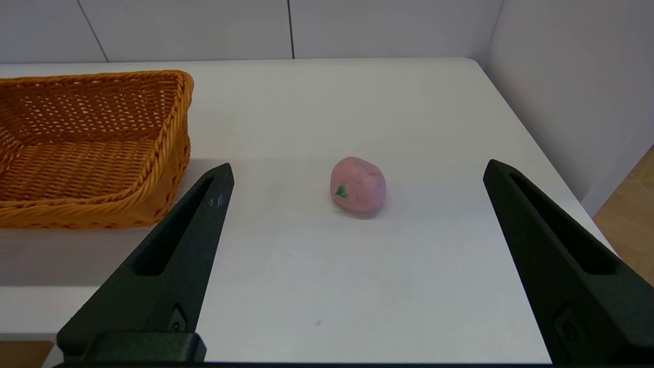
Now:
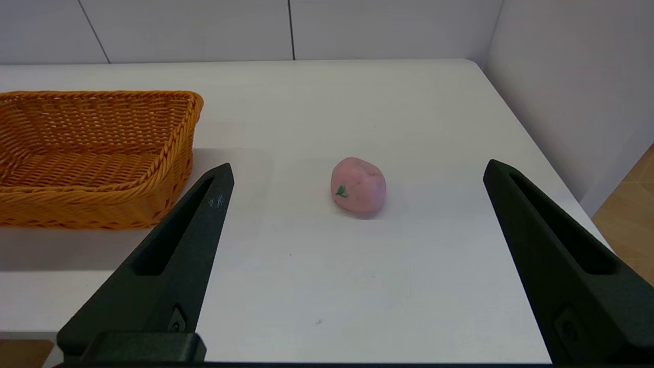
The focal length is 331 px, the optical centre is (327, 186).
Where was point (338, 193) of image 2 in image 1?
[338, 193]
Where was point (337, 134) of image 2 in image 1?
[337, 134]
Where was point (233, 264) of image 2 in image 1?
[233, 265]
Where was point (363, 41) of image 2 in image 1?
[362, 40]
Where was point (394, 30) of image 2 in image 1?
[394, 29]
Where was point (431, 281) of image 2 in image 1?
[431, 281]
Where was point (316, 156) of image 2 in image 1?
[315, 155]
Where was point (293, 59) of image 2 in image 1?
[292, 58]
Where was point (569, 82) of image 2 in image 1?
[570, 81]
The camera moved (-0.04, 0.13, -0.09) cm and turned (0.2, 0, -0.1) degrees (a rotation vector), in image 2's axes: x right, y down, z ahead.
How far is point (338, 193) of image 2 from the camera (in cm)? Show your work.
Same point in image 1: (338, 193)
Lens distortion: small
With the camera's turn undone = (338, 193) rotated by (-0.2, 0, 0.1) degrees = (338, 194)
Disparity in y = 194 - 193 = 1 px, too small to triangulate
Depth by eye ≈ 32.8 cm
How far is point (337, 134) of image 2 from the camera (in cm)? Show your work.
Same point in image 1: (337, 134)
Lens distortion: small
With the camera's turn undone = (337, 134) rotated by (-0.2, 0, 0.1) degrees = (337, 135)
Disparity in y = 135 - 134 = 1 px, too small to triangulate
Depth by eye ≈ 45.2 cm
